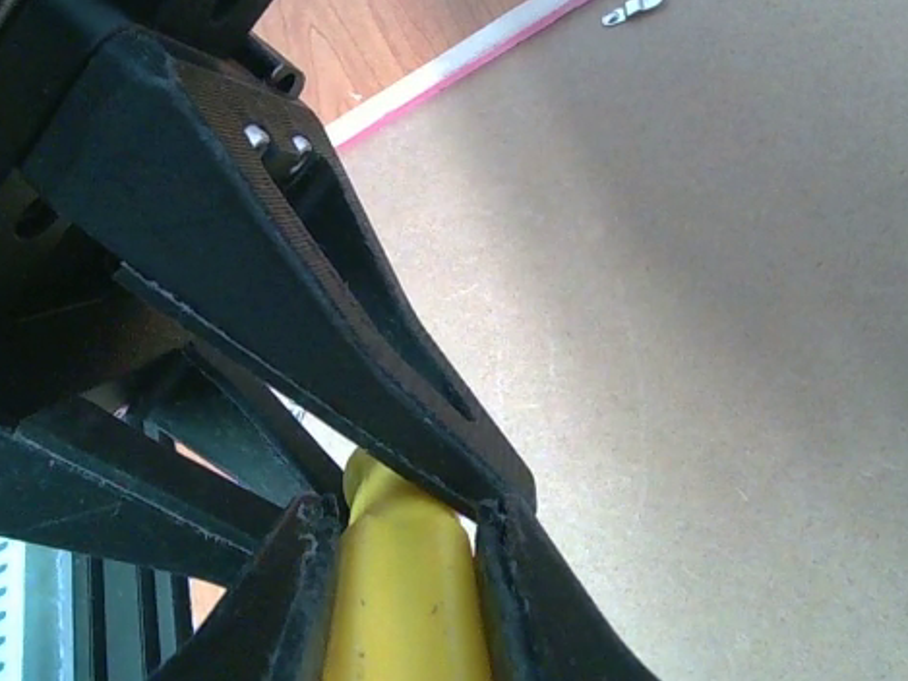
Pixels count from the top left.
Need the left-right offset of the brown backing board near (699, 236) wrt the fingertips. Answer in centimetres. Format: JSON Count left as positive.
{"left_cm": -10.0}
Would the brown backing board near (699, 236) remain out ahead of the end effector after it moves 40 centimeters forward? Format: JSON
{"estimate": false}
